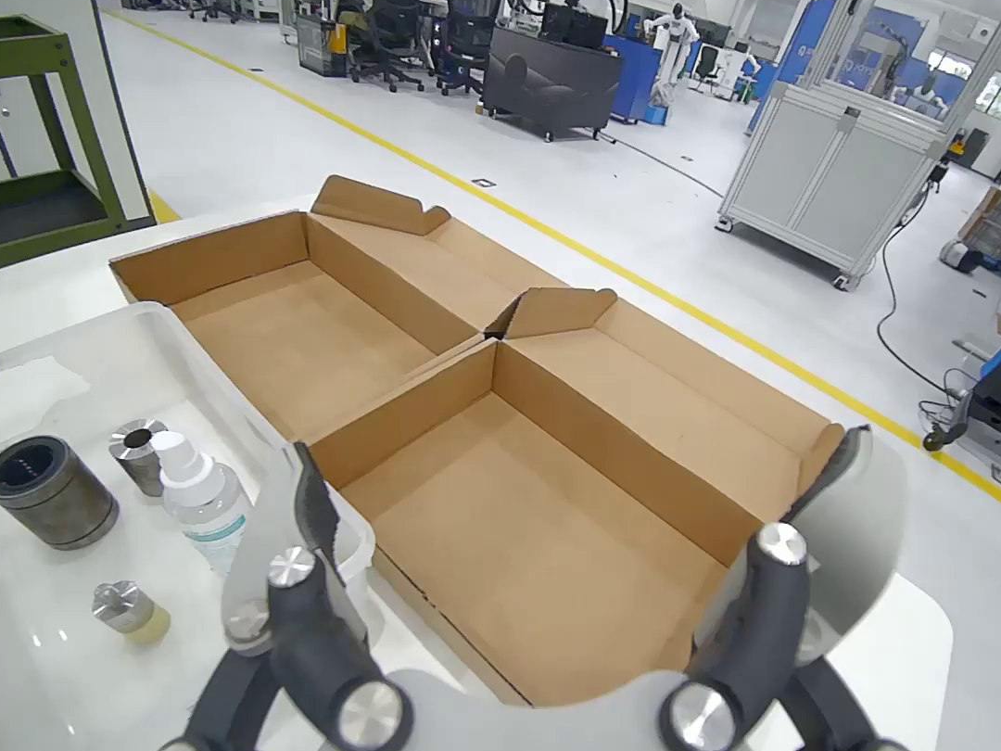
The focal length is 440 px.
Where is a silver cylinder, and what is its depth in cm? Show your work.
Position in the image: (133, 450)
Edges: (134, 482), (138, 419)
Apparent span = √((138 − 134)² + (482 − 419)²) = 63 px
Real span ≈ 4.7 cm
Distance = focal length × real span / apparent span = 440 × 4.7 / 63 = 32.8 cm
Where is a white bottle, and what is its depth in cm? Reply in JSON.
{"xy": [207, 501], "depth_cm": 24.8}
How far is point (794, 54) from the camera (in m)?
5.837
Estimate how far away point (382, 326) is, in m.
0.522
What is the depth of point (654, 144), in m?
4.543
